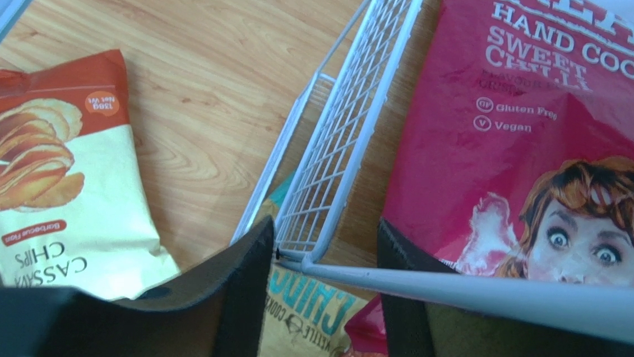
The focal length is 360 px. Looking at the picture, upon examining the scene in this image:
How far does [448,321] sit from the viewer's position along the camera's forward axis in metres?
0.06

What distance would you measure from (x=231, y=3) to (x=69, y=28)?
0.577 feet

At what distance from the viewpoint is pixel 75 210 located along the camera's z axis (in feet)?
0.97

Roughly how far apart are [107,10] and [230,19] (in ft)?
0.43

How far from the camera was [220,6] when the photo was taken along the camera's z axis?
439mm

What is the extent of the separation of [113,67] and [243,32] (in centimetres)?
15.5

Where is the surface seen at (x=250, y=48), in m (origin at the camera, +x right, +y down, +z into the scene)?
(-0.080, -0.157, 0.442)

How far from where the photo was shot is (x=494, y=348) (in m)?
0.05

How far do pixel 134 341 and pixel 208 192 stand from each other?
0.37 m

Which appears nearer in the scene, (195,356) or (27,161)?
(195,356)

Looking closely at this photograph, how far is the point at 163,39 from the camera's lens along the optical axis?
0.41 m

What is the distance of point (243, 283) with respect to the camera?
0.309ft

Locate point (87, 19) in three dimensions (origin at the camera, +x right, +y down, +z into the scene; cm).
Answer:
(-24.7, -17.0, 39.3)

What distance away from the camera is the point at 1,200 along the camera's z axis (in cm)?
28.3

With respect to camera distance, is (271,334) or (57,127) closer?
(57,127)

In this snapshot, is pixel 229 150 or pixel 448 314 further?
pixel 229 150

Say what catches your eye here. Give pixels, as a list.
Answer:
- shelf (359, 115)

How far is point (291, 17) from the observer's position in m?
0.46
